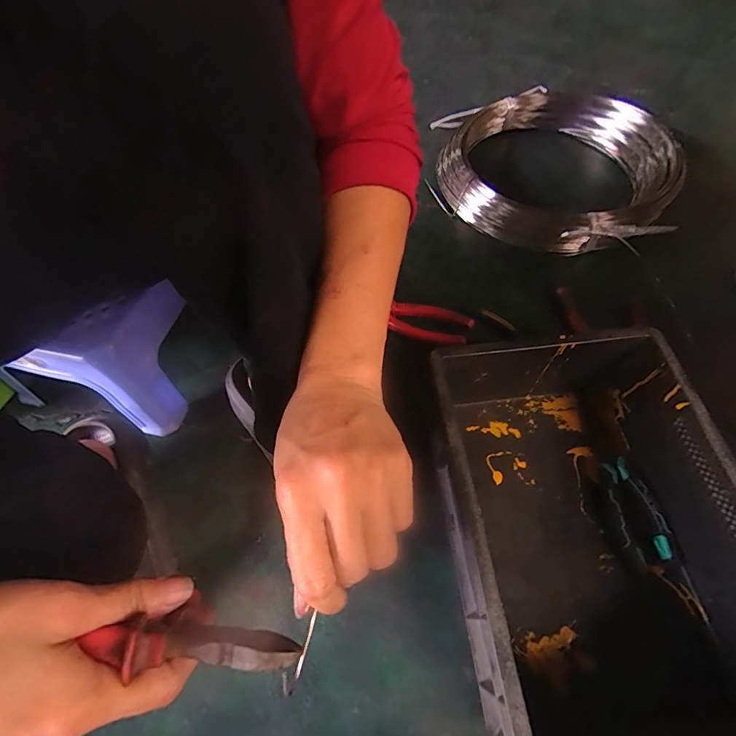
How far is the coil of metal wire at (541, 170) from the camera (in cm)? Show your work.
Endpoints: (440, 152), (681, 190)
True size ≈ 42.3 cm
Size in the image = √((681 − 440)² + (190 − 152)²) = 244 px
Focal length ≈ 410 px
Distance from the camera = focal length × true size / size in the image = 410 × 42.3 / 244 = 71.1 cm
